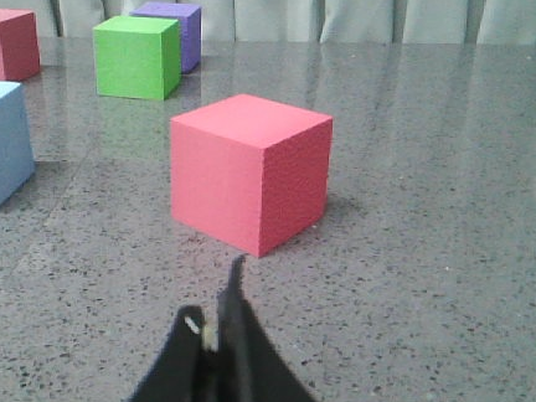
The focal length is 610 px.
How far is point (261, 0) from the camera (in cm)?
73.0
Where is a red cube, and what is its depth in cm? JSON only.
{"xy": [250, 173], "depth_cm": 28.9}
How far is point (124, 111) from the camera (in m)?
0.510
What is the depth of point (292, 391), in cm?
8.2
